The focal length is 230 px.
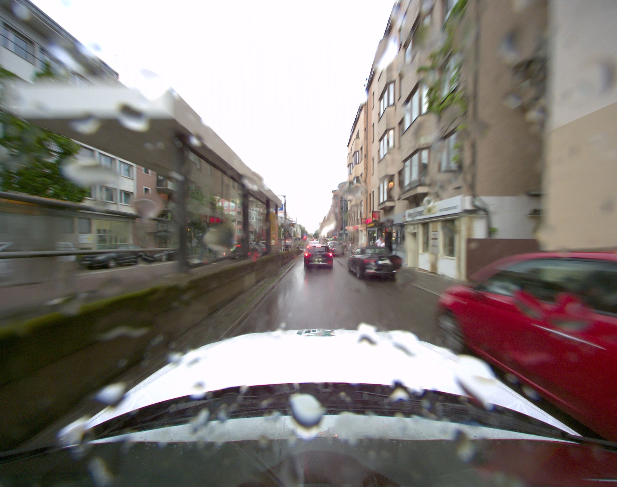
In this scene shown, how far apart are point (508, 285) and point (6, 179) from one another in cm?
2391

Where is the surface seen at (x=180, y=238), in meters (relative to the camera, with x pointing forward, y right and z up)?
(3.80, -2.17, 0.06)

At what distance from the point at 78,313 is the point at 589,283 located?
4.00 meters

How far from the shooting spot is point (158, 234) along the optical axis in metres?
30.2

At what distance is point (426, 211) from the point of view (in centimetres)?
1130

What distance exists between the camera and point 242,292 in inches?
257

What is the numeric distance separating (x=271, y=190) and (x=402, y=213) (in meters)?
8.72

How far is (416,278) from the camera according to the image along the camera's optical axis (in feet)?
32.0

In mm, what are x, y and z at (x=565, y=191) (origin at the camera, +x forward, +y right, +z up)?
(5145, 5635, 1115)

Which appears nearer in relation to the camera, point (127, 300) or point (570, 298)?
point (570, 298)

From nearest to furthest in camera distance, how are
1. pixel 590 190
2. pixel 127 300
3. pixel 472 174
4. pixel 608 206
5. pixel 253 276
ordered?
1. pixel 127 300
2. pixel 608 206
3. pixel 590 190
4. pixel 253 276
5. pixel 472 174

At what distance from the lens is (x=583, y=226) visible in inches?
189

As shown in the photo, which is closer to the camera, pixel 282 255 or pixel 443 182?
pixel 443 182

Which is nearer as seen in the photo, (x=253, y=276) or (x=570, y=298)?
(x=570, y=298)

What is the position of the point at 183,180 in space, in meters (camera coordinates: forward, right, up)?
(3.73, -2.09, 0.98)

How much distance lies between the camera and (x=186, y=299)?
3.51 meters

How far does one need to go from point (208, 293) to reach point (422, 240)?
10999 millimetres

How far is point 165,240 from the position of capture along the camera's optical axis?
3509 mm

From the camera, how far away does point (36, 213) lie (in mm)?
1901

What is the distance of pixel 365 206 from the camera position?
25325 millimetres

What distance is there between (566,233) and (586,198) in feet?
2.66

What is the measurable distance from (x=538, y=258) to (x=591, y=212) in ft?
14.3

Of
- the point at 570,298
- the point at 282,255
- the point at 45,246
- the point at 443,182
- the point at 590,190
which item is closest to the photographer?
the point at 570,298
